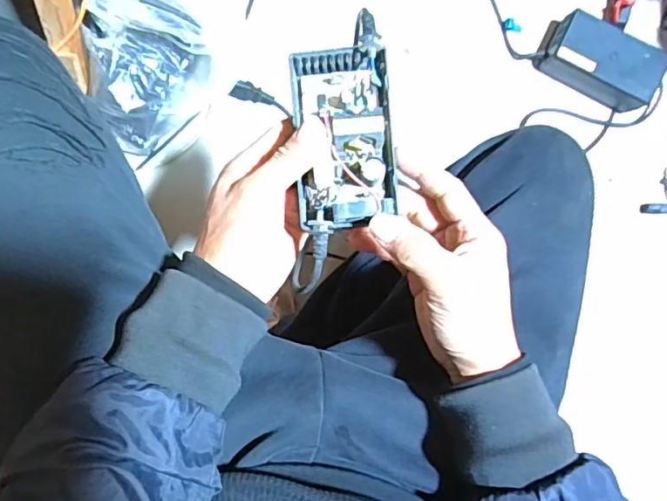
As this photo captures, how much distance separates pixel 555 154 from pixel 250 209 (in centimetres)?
28.8

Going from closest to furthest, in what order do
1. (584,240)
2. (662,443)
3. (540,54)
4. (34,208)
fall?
(34,208)
(584,240)
(540,54)
(662,443)

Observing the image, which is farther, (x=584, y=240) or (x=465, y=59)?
(x=465, y=59)

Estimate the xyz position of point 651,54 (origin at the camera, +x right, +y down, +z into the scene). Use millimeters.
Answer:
(447, -274, 793)

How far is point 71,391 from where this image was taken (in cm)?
30.4

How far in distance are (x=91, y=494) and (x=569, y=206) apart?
0.432 m

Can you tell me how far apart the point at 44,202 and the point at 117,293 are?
0.073 meters

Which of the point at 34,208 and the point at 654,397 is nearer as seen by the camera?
the point at 34,208

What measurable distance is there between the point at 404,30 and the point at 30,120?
63.6 cm

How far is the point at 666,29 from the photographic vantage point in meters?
0.855

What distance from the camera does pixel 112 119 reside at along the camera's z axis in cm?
72.0

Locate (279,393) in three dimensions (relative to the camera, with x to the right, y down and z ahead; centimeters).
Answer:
(-4.0, 10.5, 38.6)

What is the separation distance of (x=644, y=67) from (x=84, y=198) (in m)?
0.786

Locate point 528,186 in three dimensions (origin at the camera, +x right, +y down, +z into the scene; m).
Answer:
(0.169, -0.054, 0.478)

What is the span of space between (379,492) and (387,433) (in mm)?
43

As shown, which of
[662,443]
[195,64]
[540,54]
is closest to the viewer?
[195,64]

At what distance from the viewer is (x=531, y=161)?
484 mm

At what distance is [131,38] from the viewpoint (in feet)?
2.295

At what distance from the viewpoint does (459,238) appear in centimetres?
37.2

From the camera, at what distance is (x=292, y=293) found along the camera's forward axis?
0.799 m

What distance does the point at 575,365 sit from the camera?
103.3cm

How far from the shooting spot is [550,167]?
18.95 inches

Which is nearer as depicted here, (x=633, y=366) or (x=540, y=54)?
(x=540, y=54)
